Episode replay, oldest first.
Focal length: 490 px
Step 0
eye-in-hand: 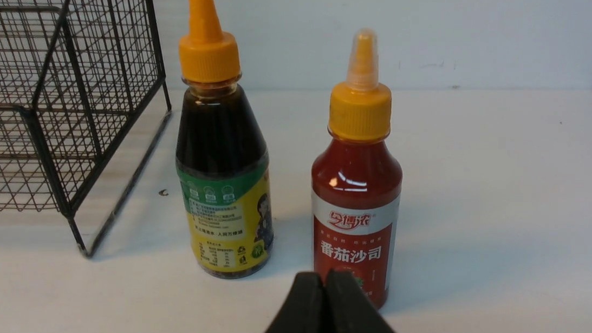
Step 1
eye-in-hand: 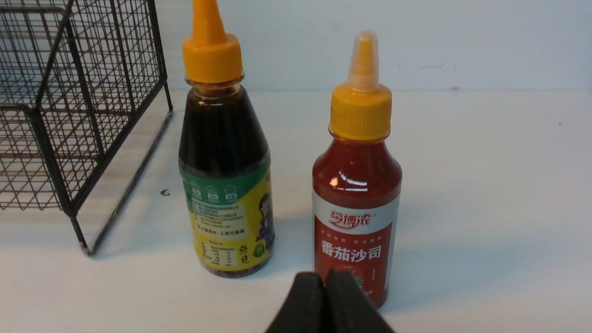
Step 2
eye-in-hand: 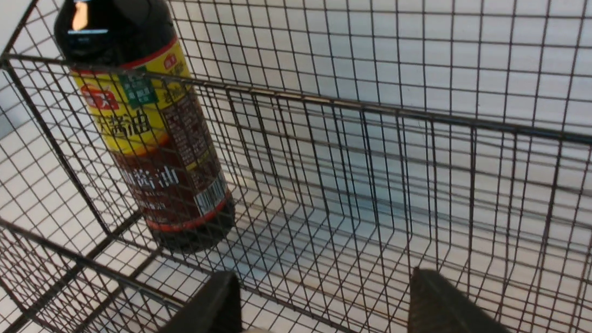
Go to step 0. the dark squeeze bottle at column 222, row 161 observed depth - 0.28 meters
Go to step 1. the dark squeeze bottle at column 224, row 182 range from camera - 0.29 meters
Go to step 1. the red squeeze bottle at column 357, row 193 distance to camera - 0.25 meters
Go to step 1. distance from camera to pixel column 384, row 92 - 0.25 meters
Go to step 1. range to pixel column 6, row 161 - 0.48 meters
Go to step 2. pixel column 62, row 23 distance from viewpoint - 0.27 meters
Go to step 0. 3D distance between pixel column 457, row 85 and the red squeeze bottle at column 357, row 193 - 0.40 meters
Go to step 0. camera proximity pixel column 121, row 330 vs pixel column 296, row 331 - Pixel column 296, row 331
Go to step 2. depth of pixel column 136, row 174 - 0.31 meters
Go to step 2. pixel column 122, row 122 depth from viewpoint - 0.28 meters
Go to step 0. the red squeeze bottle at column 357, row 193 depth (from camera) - 0.25 meters
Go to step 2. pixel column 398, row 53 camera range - 0.32 meters
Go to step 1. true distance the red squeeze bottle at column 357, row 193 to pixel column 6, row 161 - 0.38 meters
